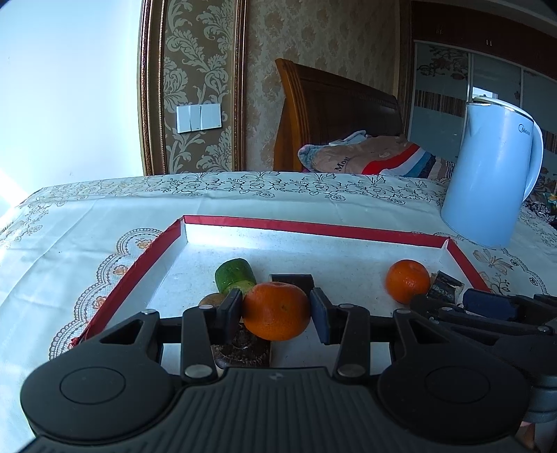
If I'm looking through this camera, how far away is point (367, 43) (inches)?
60.2

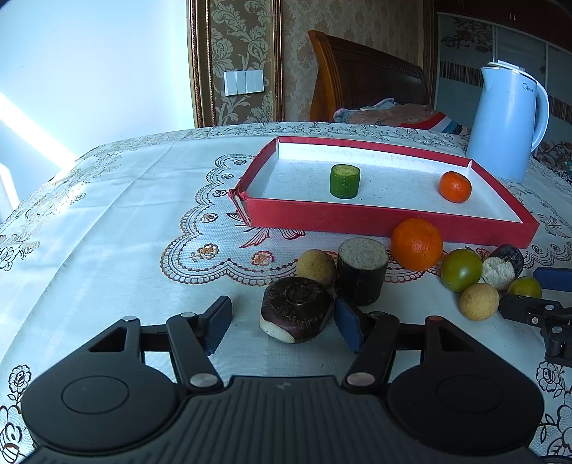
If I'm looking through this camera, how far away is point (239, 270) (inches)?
7.8

